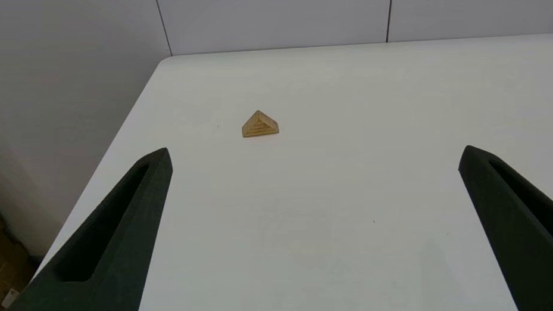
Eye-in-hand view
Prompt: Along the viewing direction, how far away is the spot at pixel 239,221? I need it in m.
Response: 0.390 m

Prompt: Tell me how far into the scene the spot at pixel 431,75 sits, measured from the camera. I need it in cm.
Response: 59.8 cm

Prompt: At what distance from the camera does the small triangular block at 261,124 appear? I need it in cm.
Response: 50.4 cm

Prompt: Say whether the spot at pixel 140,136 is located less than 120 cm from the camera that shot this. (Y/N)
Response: Y

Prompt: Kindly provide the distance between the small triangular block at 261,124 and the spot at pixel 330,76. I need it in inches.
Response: 7.1 in

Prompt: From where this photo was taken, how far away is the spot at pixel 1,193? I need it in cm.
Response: 104.7 cm

